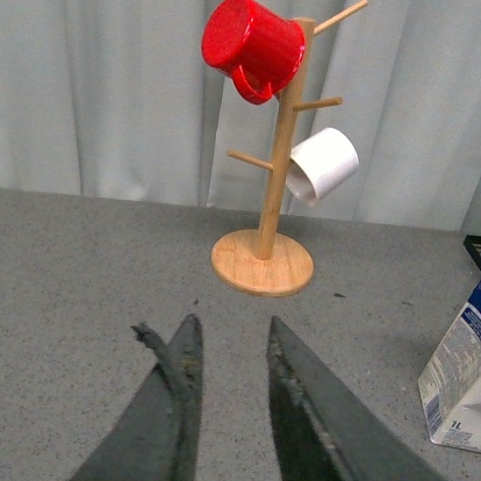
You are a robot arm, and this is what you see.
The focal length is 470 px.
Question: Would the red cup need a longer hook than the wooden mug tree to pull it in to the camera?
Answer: no

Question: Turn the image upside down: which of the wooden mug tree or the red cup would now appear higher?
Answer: the wooden mug tree

